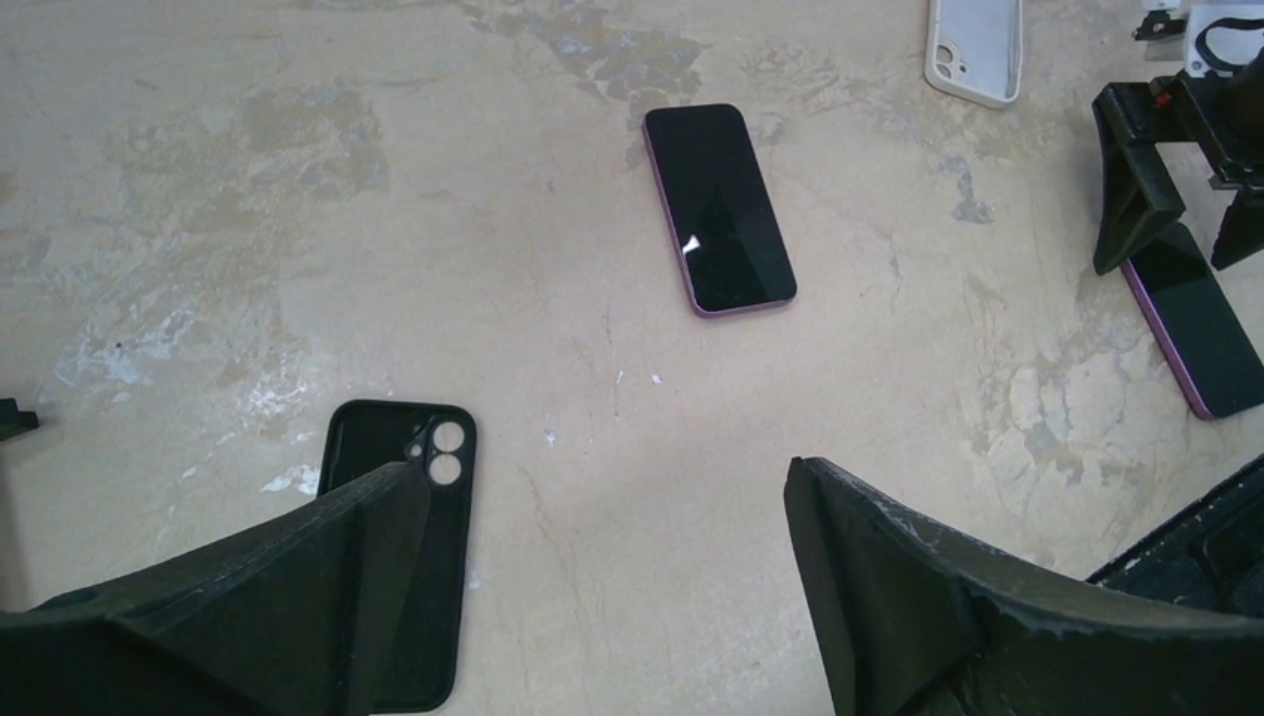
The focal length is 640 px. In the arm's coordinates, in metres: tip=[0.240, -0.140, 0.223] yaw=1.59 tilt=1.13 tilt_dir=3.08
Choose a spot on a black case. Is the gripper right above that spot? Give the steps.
Black case: at (438, 595)
Spot straight below the gripper: (558, 522)
Error right in the image ~ -0.059 m
Error up in the image ~ -0.038 m
Image right, in the arm's axes = (cos(yaw), sin(yaw)) = (cos(1.59), sin(1.59)) = (-0.019, 1.000)
Image up, in the arm's axes = (-sin(yaw), cos(yaw)) = (-1.000, -0.019)
Move = error right * image right + error up * image up = -0.059 * (-0.019, 1.000) + (-0.038) * (-1.000, -0.019) = (0.039, -0.058) m
New position = tip + move = (0.240, -0.140) + (0.039, -0.058) = (0.279, -0.198) m
Length of the move = sqrt(0.039**2 + (-0.058)**2) = 0.070 m
Lined up (within 0.02 m)? 0.070 >= 0.02, so no
